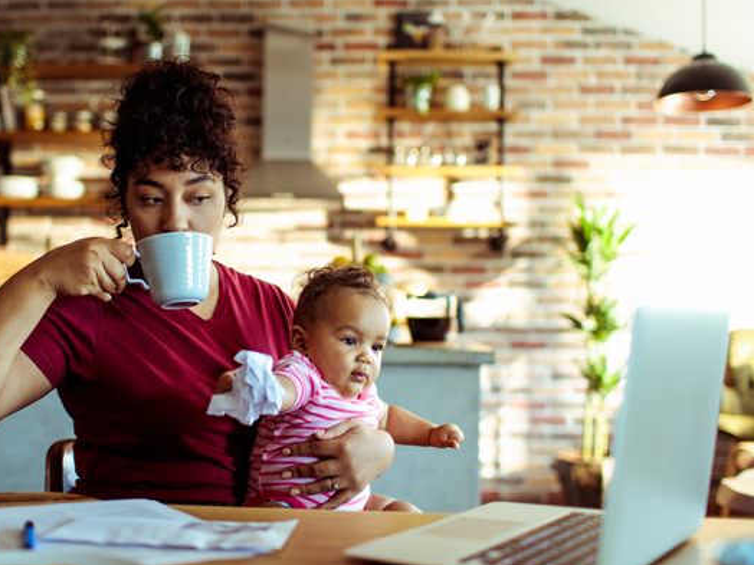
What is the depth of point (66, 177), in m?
4.547
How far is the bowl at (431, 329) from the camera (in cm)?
300.6
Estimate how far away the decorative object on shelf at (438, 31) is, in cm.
442.2
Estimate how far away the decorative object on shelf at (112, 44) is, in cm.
464.1
